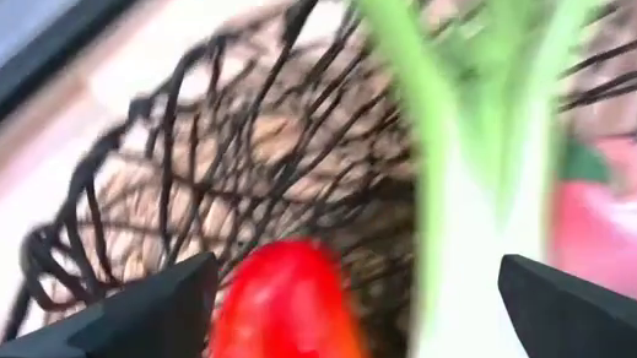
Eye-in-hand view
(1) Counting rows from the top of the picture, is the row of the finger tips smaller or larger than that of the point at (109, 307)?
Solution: The row number is smaller for the finger tips.
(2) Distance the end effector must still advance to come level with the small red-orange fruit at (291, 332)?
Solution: That'd be 0.029 meters.
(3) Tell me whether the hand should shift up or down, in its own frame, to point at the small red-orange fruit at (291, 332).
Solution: It's down in the gripper's frame.
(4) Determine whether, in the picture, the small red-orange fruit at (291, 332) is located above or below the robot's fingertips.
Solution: The small red-orange fruit at (291, 332) appears below the robot's fingertips in the picture.
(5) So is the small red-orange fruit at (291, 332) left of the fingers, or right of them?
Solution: Left for the small red-orange fruit at (291, 332).
